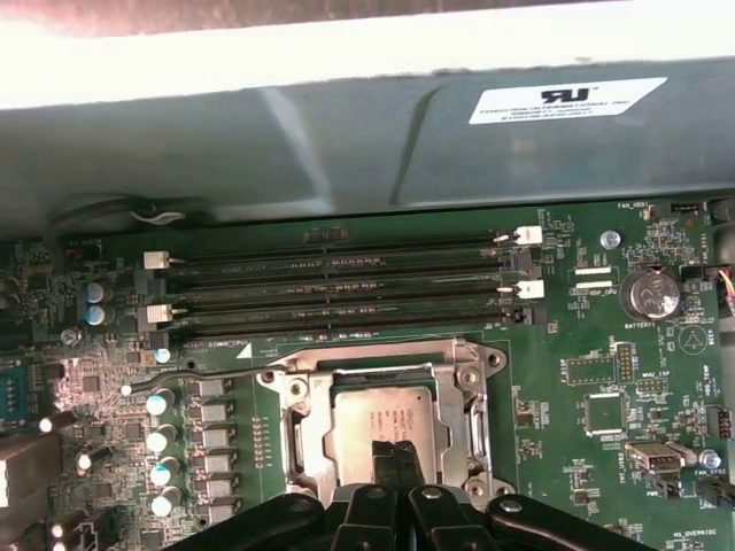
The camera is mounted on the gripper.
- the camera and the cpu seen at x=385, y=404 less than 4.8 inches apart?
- Nope
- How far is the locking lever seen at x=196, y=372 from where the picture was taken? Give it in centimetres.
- 18.7 centimetres
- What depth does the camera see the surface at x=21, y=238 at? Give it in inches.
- 7.2 inches
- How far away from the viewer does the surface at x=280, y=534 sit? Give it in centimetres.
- 9.6 centimetres
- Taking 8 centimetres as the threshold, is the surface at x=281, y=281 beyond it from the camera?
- Yep
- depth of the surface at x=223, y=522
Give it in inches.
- 3.8 inches
